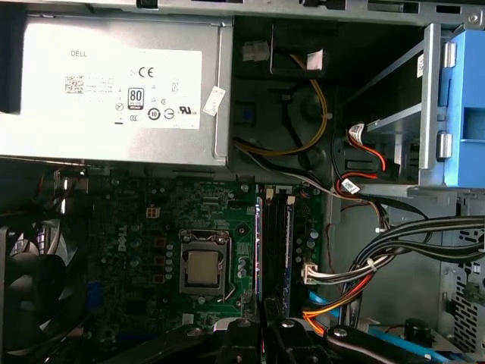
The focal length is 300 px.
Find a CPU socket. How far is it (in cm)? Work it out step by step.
Position in the image: (204, 248)
Edge pixels: (204, 296), (205, 230)
Size in the image = sqrt((205 - 204)**2 + (296 - 230)**2) = 66 px
Physical size ~ 6.6 cm
Distance = focal length * physical size / size in the image = 300 * 6.6 / 66 = 30.0 cm
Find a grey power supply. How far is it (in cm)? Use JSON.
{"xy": [110, 87], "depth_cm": 16.3}
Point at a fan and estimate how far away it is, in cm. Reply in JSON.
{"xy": [44, 271], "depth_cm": 20.1}
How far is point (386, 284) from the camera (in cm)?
32.9
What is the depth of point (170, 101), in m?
0.163
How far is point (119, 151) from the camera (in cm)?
16.3
